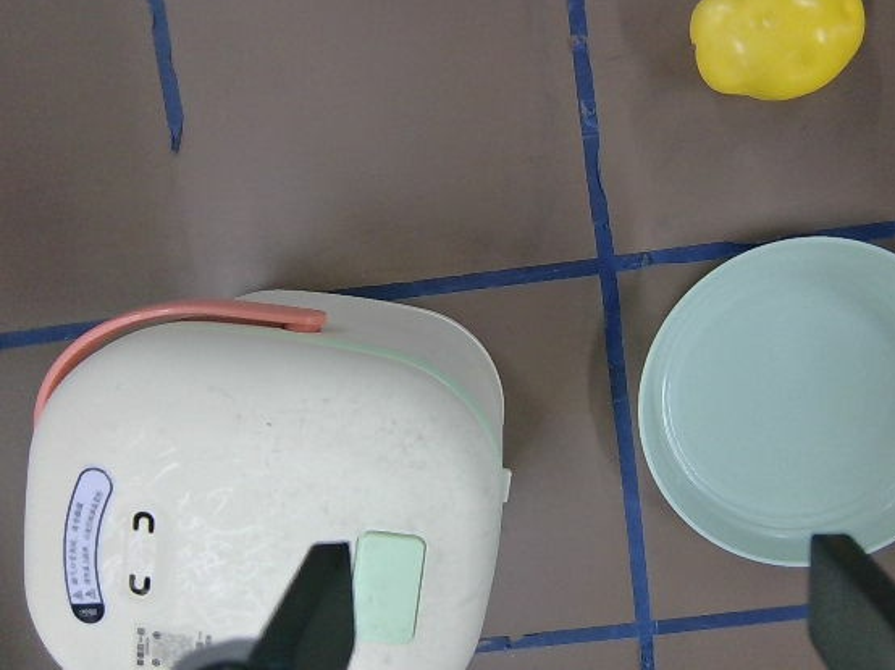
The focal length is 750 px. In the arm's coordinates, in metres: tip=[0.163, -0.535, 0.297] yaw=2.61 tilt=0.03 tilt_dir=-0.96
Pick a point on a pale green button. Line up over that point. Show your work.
Pale green button: pixel (390, 557)
Going straight down, the gripper lands at: (555, 337)
Gap right in the image: about -0.067 m
Gap up in the image: about -0.056 m
Image right, in the arm's axes = (cos(yaw), sin(yaw)) = (cos(2.61), sin(2.61)) = (-0.862, 0.507)
Image up, in the arm's axes = (-sin(yaw), cos(yaw)) = (-0.507, -0.862)
Move = gap right * image right + gap up * image up = -0.067 * (-0.862, 0.507) + (-0.056) * (-0.507, -0.862) = (0.086, 0.014) m
Goal = tip + move = (0.163, -0.535) + (0.086, 0.014) = (0.249, -0.521) m
Length of the move = sqrt(0.086^2 + 0.014^2) = 0.087 m
Lined up to begin with (within 0.02 m)? 0.087 >= 0.02, so no
